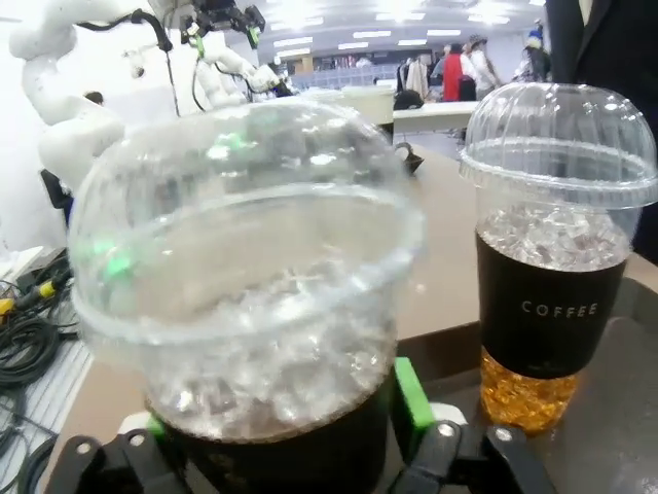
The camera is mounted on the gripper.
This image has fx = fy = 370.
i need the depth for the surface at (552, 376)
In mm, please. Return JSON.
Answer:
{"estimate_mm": 142}
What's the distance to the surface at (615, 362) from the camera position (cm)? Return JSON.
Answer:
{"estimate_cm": 18.5}
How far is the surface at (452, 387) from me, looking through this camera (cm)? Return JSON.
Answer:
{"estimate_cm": 22.3}
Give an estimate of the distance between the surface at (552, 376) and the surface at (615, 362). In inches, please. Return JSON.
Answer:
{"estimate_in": 3.9}
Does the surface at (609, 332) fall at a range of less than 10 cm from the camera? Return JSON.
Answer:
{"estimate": false}
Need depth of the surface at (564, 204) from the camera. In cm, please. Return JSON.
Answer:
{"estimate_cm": 10.3}
